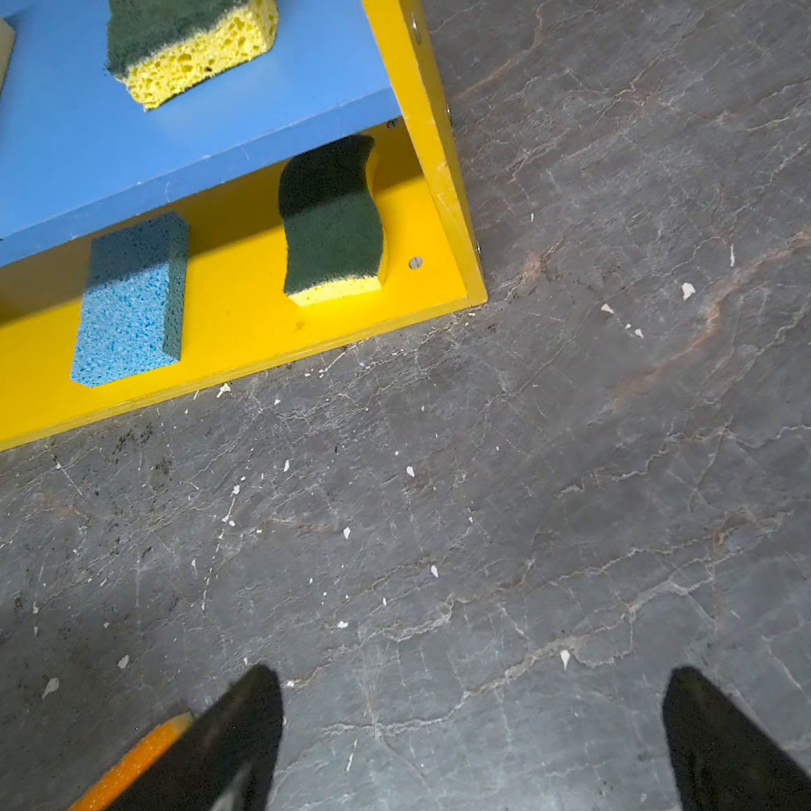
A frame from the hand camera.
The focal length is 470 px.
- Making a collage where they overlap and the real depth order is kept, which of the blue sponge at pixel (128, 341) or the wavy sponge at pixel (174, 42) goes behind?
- the blue sponge
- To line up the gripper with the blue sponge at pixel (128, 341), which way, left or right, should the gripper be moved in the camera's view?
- left
